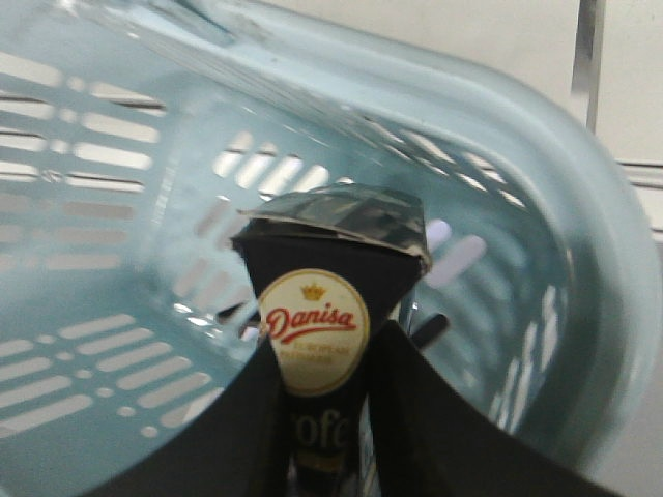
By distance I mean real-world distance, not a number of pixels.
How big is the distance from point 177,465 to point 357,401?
0.04 m

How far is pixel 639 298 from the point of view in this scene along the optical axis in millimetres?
87

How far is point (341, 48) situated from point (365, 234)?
0.133ft

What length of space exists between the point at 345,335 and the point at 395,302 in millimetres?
12

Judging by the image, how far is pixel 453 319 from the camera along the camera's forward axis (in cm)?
26.2

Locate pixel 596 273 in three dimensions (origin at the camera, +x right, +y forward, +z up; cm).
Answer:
(4.8, 9.2, -0.7)

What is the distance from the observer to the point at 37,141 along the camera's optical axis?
0.26 m

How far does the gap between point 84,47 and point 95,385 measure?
0.540 feet

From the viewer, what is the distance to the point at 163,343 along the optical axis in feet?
1.03

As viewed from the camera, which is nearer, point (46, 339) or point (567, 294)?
point (567, 294)

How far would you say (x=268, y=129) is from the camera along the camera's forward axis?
29.4cm

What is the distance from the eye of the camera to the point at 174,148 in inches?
12.34

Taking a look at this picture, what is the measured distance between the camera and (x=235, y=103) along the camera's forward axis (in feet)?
0.98

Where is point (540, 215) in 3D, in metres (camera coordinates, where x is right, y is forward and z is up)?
(0.043, 0.105, 0.004)

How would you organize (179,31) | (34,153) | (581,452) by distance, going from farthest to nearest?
1. (34,153)
2. (179,31)
3. (581,452)

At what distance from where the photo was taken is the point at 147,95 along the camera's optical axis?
0.28 metres

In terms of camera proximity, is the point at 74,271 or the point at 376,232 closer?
the point at 376,232

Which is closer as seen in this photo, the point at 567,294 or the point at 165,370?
the point at 567,294

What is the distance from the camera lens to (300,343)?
0.10 metres

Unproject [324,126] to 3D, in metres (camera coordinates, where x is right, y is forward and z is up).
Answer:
(-0.002, 0.267, 0.056)

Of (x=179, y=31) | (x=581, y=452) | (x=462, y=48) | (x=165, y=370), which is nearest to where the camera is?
(x=581, y=452)

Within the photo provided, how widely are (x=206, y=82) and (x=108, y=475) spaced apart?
0.676ft
